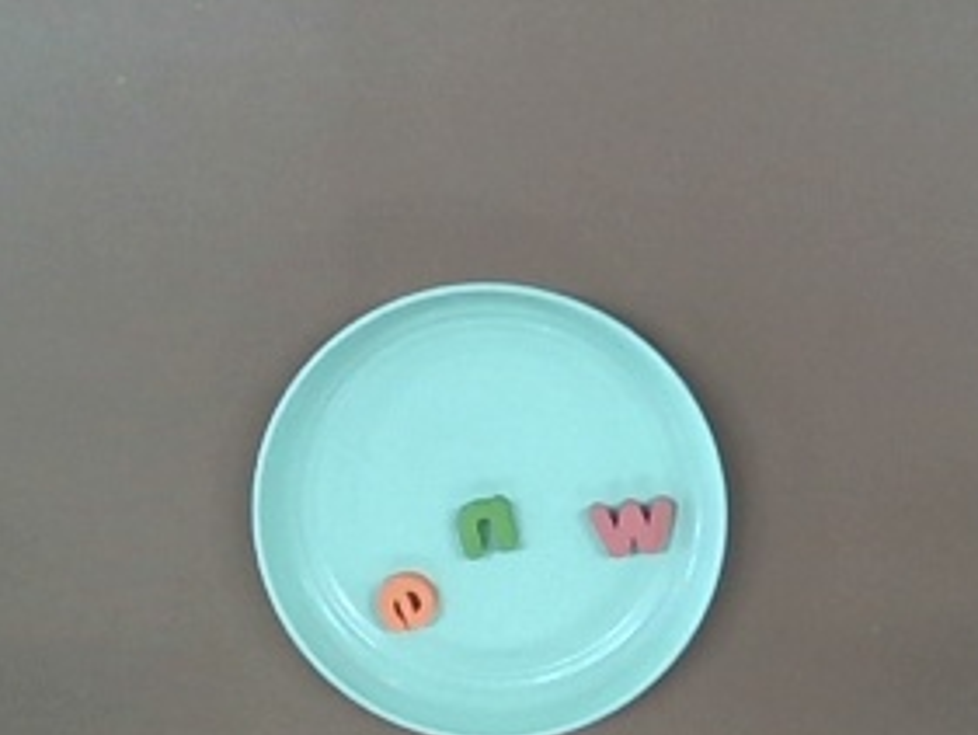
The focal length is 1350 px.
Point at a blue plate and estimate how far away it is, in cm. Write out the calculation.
Location: (513, 416)
Edges: (255, 512), (725, 512)
Size in the image = 725 - 255 = 470 px
Physical size ≈ 19.7 cm
Depth = focal length · physical size / size in the image = 1350 · 19.7 / 470 = 56.6 cm
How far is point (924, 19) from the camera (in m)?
0.546
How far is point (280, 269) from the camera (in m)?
0.571
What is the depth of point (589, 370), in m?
0.569
